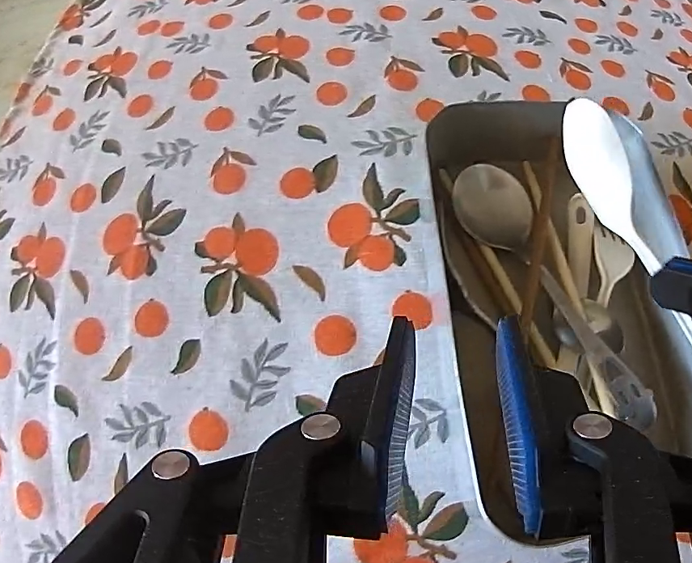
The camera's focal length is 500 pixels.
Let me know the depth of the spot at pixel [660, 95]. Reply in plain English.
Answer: The estimated depth of the spot at pixel [660, 95] from the camera is 0.304 metres.
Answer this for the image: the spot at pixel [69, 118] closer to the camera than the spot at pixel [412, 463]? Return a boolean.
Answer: False
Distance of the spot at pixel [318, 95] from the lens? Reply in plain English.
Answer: Measured from the camera, the spot at pixel [318, 95] is 0.313 metres away.
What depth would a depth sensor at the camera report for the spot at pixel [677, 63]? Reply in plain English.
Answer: Relative to the camera, the spot at pixel [677, 63] sits at a depth of 0.319 metres.
